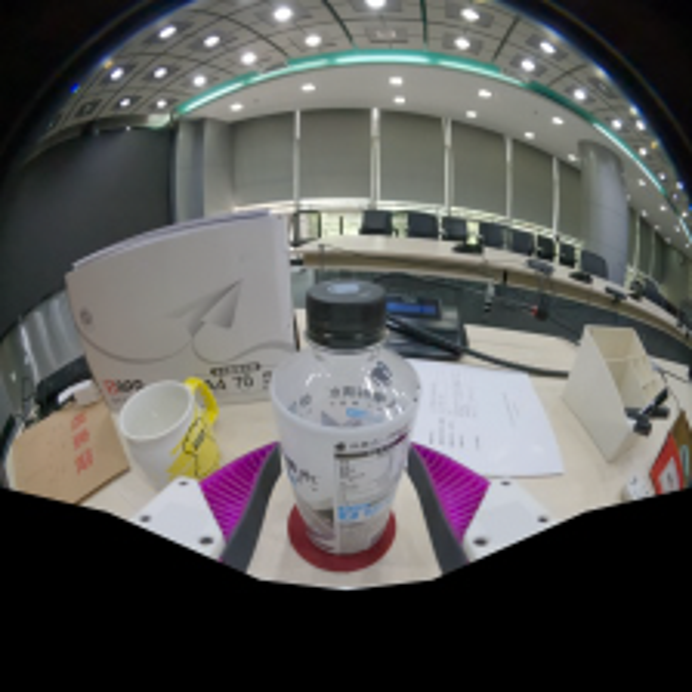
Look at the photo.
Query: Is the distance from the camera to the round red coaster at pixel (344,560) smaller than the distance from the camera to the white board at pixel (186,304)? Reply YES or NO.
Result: YES.
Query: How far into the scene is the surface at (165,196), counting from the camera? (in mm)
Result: Roughly 2930 millimeters from the viewpoint.
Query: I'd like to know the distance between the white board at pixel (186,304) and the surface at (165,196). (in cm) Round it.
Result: That's roughly 439 centimeters.
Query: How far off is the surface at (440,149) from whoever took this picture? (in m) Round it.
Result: Somewhere near 3.77 meters.
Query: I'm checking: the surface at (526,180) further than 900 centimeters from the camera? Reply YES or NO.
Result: NO.
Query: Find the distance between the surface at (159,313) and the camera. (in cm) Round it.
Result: Somewhere near 24 centimeters.
